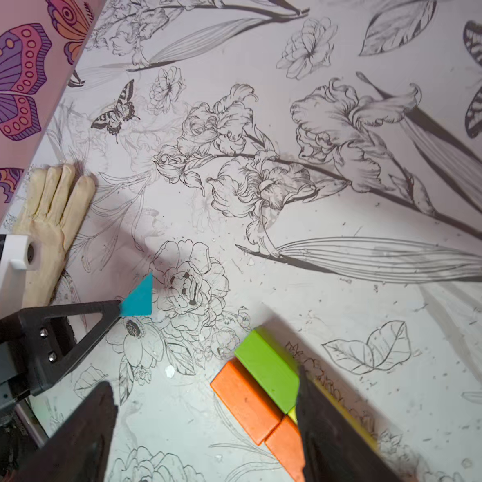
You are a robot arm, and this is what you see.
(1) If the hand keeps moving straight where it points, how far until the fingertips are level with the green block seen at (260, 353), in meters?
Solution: 0.111
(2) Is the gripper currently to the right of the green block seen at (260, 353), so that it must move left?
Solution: no
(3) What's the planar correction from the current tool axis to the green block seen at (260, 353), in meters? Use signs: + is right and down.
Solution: [0.049, 0.100]
